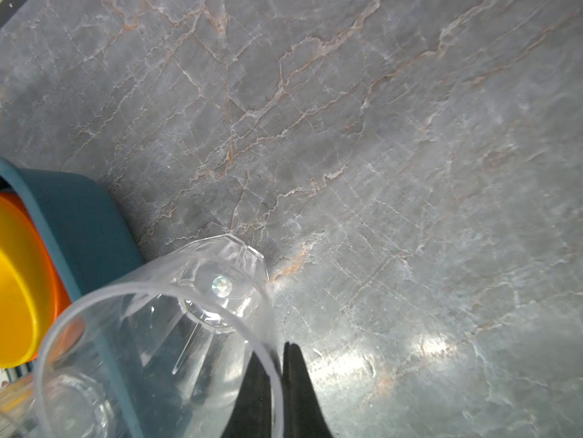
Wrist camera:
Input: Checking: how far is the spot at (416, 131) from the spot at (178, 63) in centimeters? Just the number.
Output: 16.9
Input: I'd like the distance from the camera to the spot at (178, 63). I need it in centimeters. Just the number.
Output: 17.3
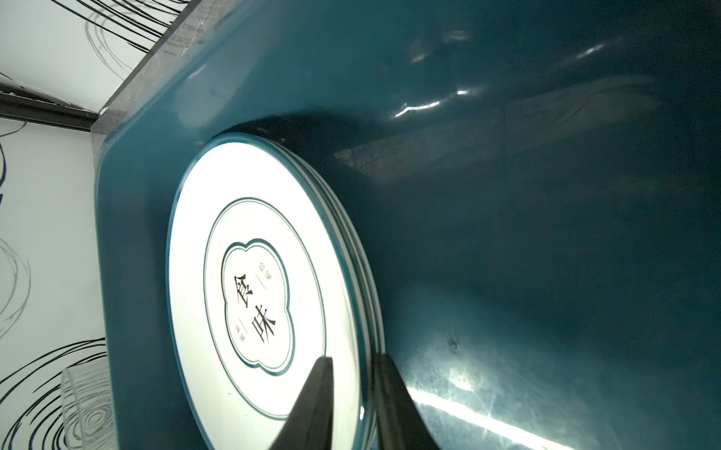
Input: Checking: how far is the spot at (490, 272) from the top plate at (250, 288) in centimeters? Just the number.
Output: 14.1
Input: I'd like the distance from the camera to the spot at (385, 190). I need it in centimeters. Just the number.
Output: 13.1
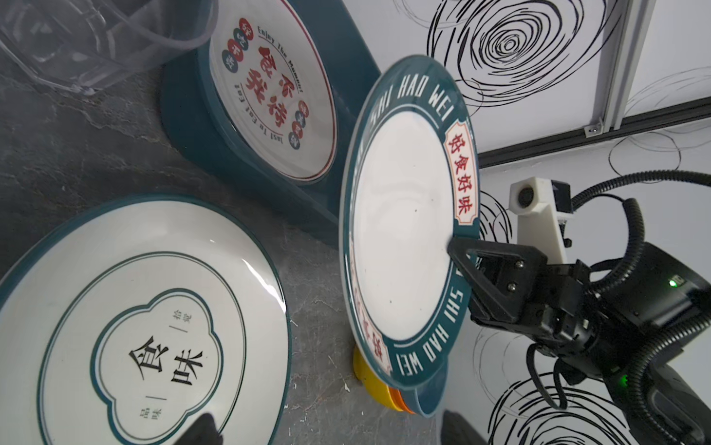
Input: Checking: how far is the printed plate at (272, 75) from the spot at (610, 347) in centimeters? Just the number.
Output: 40.8
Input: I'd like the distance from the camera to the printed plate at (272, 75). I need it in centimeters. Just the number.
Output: 34.0
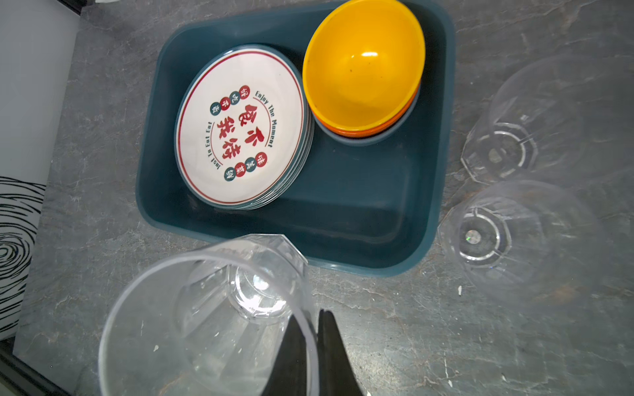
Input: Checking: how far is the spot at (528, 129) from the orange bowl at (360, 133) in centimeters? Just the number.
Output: 17.7
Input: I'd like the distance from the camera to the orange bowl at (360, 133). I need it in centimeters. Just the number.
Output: 21.8
